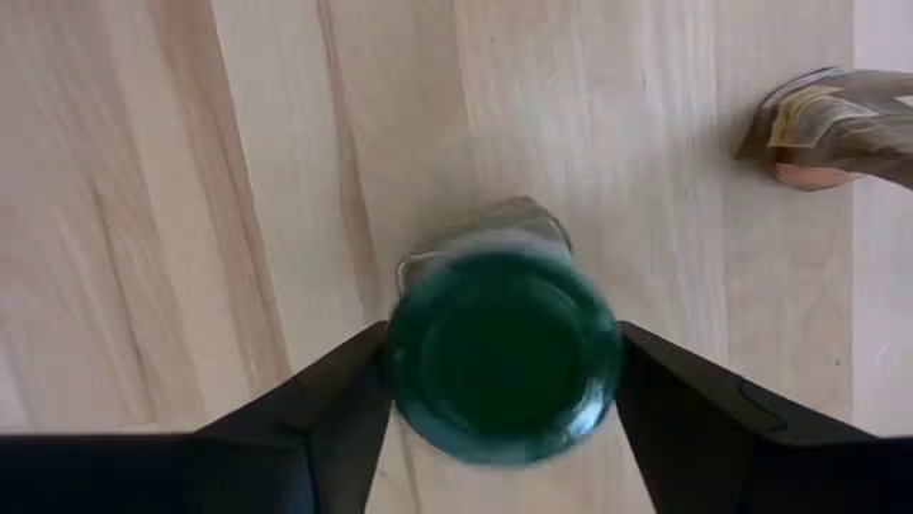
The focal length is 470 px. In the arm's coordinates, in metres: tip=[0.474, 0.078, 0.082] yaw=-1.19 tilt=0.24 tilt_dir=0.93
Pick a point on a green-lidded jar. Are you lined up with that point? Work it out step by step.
Green-lidded jar: at (501, 354)
Where the gripper would land: (502, 337)
Gap right in the image ~ 0.001 m
Gap up in the image ~ 0.004 m
Image right, in the arm's axes = (cos(yaw), sin(yaw)) = (cos(-1.19), sin(-1.19)) = (0.372, -0.928)
Image up, in the arm's axes = (-sin(yaw), cos(yaw)) = (0.928, 0.372)
Move = gap right * image right + gap up * image up = 0.001 * (0.372, -0.928) + 0.004 * (0.928, 0.372) = (0.004, 0.001) m
Target = tip + move = (0.474, 0.078) + (0.004, 0.001) = (0.478, 0.079) m
Length of the move = sqrt(0.004**2 + 0.001**2) = 0.004 m
Lined up (within 0.02 m)? 0.004 < 0.02, so yes
